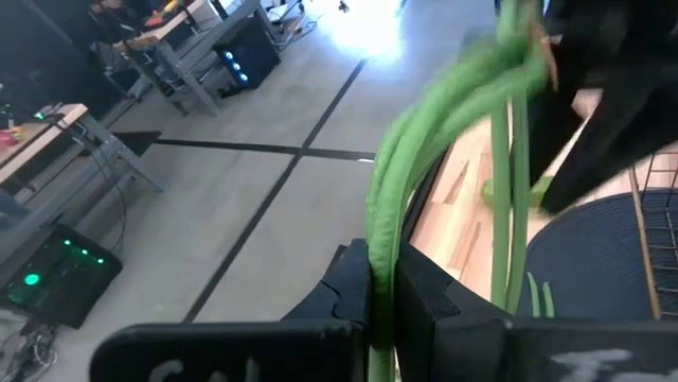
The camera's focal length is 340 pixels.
Prompt: Range to the thick stretch at column 378, row 239? Tell me briefly.
Response: Looks like 8.9 cm.

Prompt: Quick one: depth of the surface at column 620, row 68? Tell me briefly.
Response: Close to 15.2 cm.

Prompt: Find the depth of the surface at column 448, row 284. Tell me briefly.
Response: Roughly 7.3 cm from the viewpoint.

Prompt: Note to self: check how much farther the surface at column 19, row 62 is from the camera than the surface at column 479, row 64. Tell me briefly.
Response: About 305.9 cm.

Prompt: Guess how far the surface at column 128, row 120 is from the lens. Answer in a sentence.
Response: I'd say 434.1 cm.

Prompt: Which is the more faraway one, the surface at column 557, row 61 or the surface at column 163, row 24? Tell me briefly.
Response: Looks like the surface at column 163, row 24.

